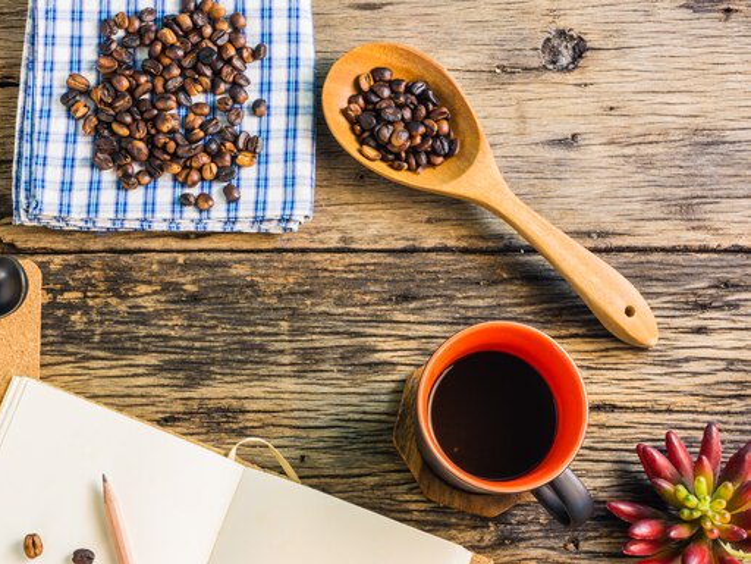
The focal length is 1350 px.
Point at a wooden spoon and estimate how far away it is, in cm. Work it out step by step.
Position in the image: (487, 187)
Edges: (341, 58), (657, 340)
Span in the image = sqrt((657 - 341)^2 + (340 - 58)^2) = 424 px
Physical span ≈ 22.6 cm
Depth = focal length * physical span / span in the image = 1350 * 22.6 / 424 = 72.0 cm
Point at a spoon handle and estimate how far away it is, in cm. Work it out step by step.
Position in the image: (581, 270)
Edges: (493, 190), (656, 341)
Span in the image = sqrt((656 - 493)^2 + (341 - 190)^2) = 222 px
Physical span ≈ 11.7 cm
Depth = focal length * physical span / span in the image = 1350 * 11.7 / 222 = 71.1 cm
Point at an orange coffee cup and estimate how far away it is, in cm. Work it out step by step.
Position in the image: (563, 401)
Edges: (465, 329), (581, 523)
Span in the image = sqrt((581 - 465)^2 + (523 - 329)^2) = 226 px
Physical span ≈ 10.9 cm
Depth = focal length * physical span / span in the image = 1350 * 10.9 / 226 = 65.1 cm
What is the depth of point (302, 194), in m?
0.72
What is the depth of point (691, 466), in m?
0.69
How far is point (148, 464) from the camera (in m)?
0.67
